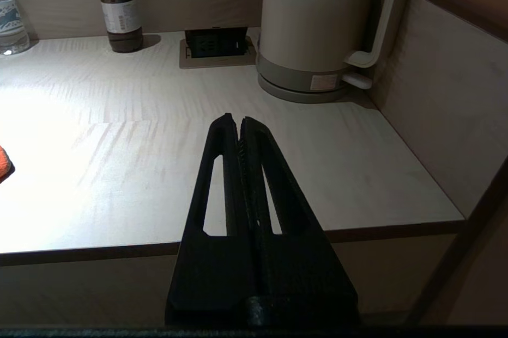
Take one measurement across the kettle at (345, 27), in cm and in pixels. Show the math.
Actual size ~ 17.1 cm
Endpoints: (261, 17), (394, 34)
Apparent size = sqrt((394 - 261)**2 + (34 - 17)**2) = 134 px
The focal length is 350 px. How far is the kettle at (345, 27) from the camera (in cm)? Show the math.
Distance = focal length * actual size / apparent size = 350 * 17.1 / 134 = 44.7 cm
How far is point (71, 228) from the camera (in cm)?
33.9
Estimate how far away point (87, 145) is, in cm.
44.1
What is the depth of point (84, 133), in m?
0.461
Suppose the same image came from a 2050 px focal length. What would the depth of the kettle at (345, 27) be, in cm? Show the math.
Distance = focal length * actual size / apparent size = 2050 * 17.1 / 134 = 261.6 cm
